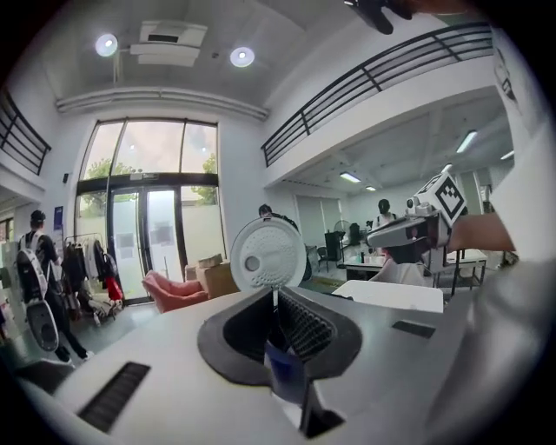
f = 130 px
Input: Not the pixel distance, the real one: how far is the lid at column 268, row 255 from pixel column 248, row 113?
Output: 4.57 m.
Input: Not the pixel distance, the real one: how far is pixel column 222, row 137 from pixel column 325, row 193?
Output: 4.36 m.
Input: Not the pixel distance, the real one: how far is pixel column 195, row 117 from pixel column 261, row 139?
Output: 2.09 m.
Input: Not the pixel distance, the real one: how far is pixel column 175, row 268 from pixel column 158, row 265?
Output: 0.36 m.
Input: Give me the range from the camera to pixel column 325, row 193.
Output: 5.33 m.
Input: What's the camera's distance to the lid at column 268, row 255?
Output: 0.41 m.
